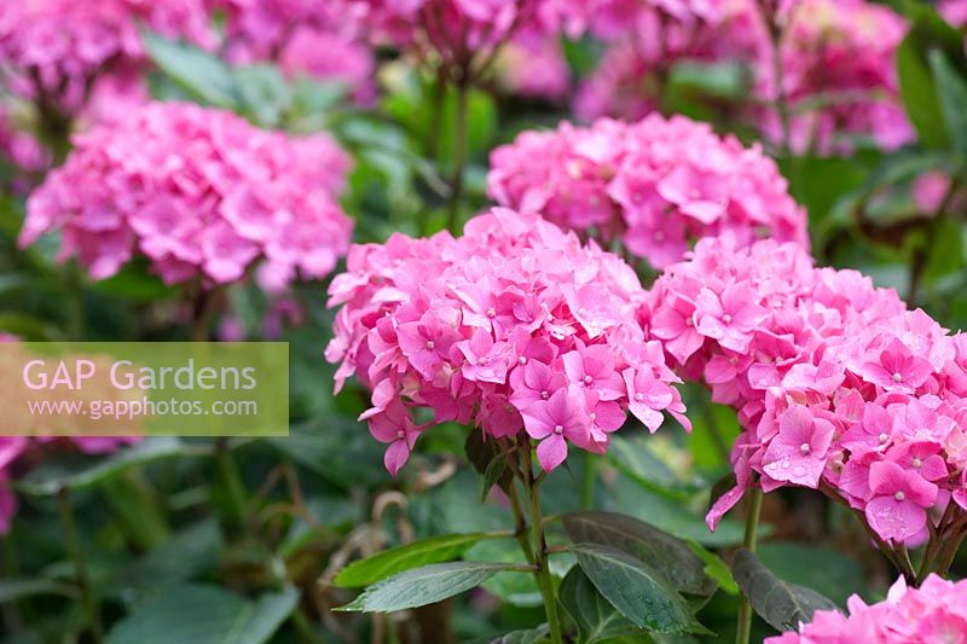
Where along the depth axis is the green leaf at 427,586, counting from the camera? approximately 79.4 centimeters
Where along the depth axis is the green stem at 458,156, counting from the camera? approximately 117.6 centimeters
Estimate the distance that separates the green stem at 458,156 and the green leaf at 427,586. approximately 44.0 centimeters
